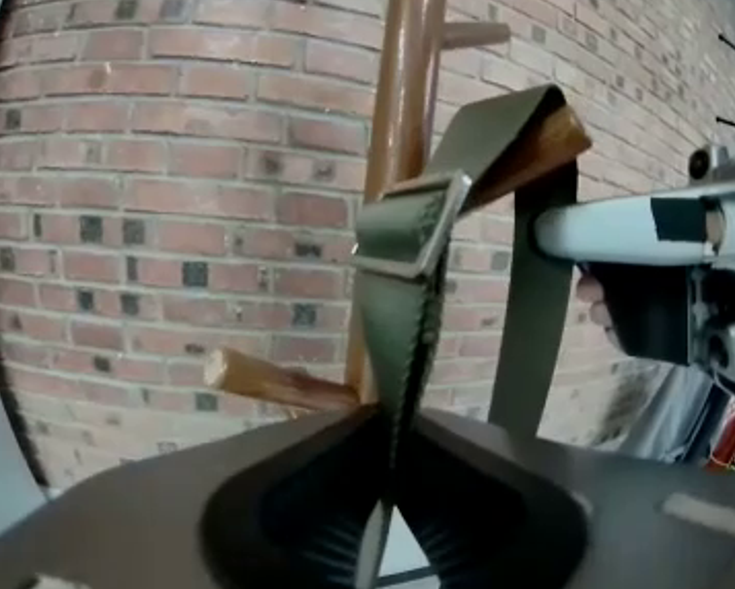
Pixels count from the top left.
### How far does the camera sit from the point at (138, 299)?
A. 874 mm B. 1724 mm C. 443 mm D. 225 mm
C

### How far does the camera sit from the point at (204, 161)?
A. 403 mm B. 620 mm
A

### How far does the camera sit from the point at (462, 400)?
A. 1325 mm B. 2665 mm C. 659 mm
C

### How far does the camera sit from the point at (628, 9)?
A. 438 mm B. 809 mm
A

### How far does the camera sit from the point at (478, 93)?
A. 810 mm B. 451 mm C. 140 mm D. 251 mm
B

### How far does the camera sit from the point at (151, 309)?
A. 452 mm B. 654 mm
A

